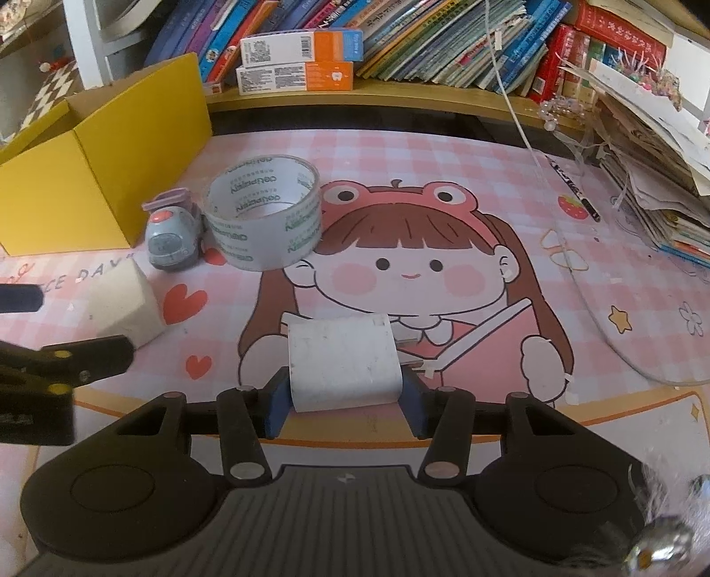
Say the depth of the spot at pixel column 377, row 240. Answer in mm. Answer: 237
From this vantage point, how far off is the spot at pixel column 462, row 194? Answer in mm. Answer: 275
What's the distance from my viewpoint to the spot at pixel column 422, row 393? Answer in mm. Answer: 102
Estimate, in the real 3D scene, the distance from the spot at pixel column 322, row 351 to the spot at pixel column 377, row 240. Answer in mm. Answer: 123
